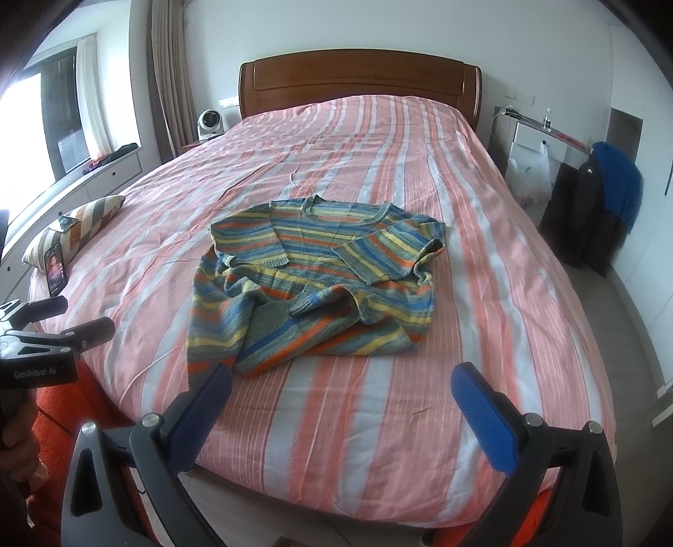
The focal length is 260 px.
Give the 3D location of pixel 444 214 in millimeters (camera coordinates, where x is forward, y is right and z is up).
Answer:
(482, 217, 152)

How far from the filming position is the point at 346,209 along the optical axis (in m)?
0.492

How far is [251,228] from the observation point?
0.429m

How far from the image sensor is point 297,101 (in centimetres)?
150.7

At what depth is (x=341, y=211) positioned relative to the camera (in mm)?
487

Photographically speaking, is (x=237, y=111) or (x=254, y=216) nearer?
(x=254, y=216)

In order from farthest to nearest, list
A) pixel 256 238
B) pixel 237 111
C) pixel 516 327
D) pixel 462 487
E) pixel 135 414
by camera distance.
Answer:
pixel 237 111 → pixel 256 238 → pixel 516 327 → pixel 135 414 → pixel 462 487

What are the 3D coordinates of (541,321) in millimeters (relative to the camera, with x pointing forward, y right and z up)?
(284, 288, -46)

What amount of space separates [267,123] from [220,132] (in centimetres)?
78.9

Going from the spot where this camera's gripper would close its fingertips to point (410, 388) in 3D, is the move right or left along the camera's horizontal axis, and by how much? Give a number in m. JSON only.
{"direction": "right", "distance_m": 0.069}

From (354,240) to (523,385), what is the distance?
0.322m

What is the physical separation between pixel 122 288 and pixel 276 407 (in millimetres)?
358

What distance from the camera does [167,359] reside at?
9.66 inches

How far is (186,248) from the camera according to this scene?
1.320 ft

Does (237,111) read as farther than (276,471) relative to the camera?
Yes

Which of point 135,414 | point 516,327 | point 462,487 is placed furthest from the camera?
point 516,327

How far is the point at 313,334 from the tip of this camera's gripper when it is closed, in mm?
100

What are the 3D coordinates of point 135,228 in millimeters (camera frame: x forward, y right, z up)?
(485, -497, 150)

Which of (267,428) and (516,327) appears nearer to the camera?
(267,428)

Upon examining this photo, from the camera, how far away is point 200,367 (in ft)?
0.627

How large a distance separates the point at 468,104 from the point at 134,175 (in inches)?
110.69

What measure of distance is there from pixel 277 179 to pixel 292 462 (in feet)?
2.085

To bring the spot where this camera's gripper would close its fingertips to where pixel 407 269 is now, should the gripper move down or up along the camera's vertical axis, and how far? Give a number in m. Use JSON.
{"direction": "up", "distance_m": 0.064}

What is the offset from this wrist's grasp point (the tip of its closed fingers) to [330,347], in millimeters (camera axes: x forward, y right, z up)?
(119, -8, -20)

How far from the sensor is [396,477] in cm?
17.0

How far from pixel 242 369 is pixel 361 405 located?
0.362ft

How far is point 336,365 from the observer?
0.245 metres
